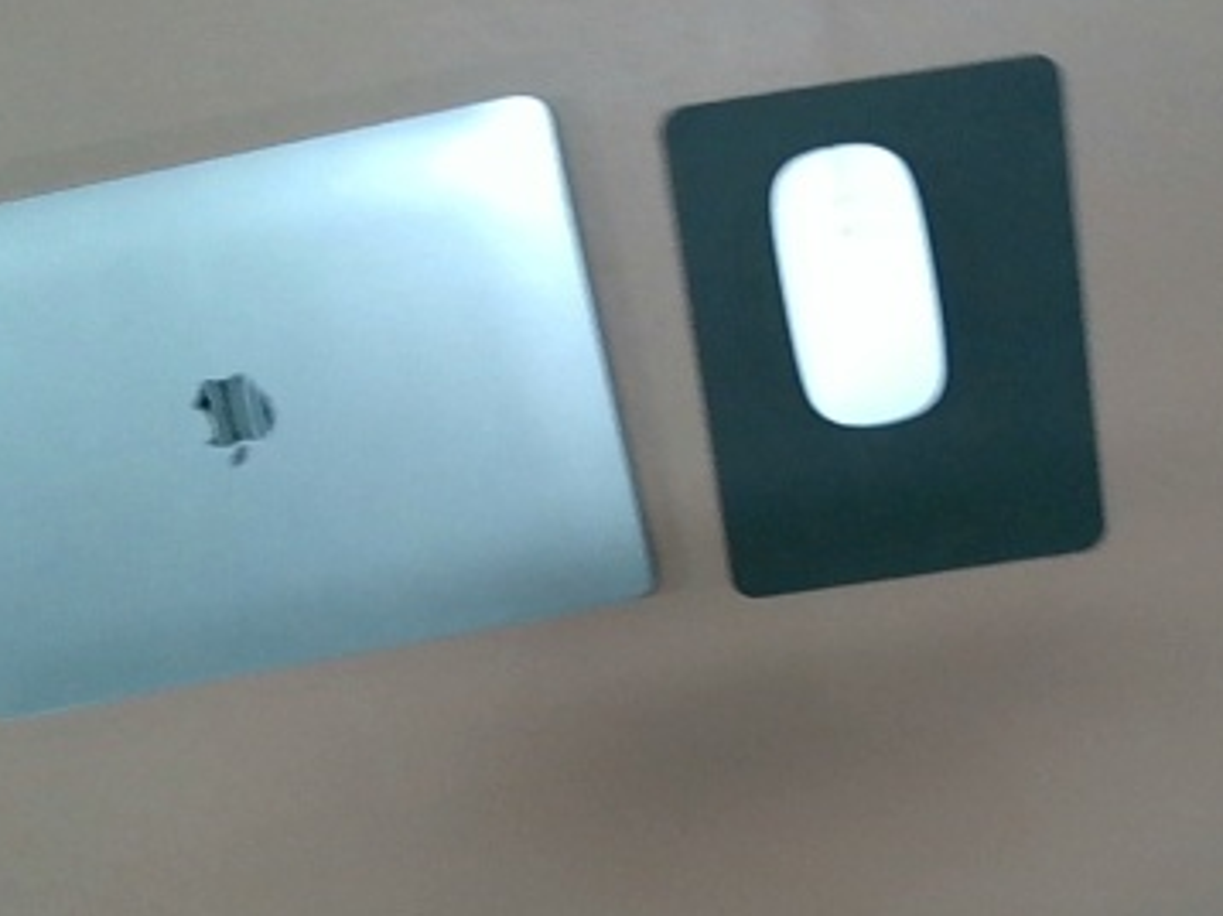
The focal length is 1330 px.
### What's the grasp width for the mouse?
That'd be about 62 millimetres.

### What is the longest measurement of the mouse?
I'd say 116 millimetres.

